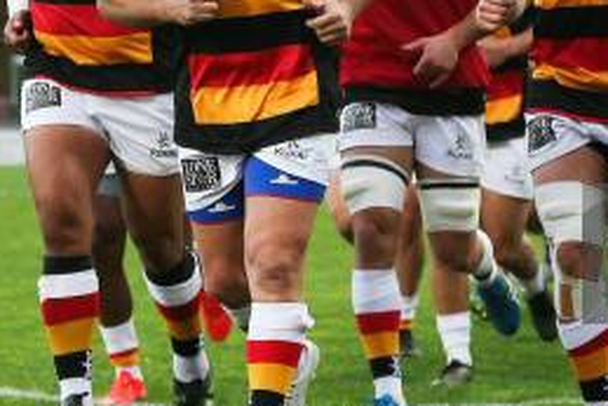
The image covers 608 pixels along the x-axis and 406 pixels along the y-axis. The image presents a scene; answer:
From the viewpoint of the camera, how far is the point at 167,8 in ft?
26.5

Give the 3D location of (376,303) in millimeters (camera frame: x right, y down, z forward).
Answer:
(283, 392, 10034)

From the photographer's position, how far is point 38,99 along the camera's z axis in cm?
929

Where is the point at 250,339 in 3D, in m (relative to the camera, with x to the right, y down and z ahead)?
(-0.17, 0.42, 8.10)

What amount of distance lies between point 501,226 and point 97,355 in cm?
212

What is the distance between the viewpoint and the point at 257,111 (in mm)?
8166

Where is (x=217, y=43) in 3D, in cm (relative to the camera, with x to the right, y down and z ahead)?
(-28, -51, 820)

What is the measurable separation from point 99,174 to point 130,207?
17cm

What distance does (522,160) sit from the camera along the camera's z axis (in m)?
12.7

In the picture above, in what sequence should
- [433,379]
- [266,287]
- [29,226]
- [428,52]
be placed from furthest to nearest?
[29,226] > [433,379] > [428,52] > [266,287]

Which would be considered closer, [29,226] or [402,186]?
[402,186]

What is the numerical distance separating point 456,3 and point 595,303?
6.51ft

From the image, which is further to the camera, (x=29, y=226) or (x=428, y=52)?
(x=29, y=226)

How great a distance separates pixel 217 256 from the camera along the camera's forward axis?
853 centimetres

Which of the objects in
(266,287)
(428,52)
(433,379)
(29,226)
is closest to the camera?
(266,287)

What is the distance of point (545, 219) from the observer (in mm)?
9000

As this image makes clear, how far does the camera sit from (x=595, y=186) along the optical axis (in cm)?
892

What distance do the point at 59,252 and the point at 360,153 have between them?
60.5 inches

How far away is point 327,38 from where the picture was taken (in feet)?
26.5

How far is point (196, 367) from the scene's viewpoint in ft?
31.3

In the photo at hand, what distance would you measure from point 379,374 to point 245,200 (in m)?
1.78

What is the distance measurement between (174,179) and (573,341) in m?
1.62

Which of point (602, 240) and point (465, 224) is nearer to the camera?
point (602, 240)
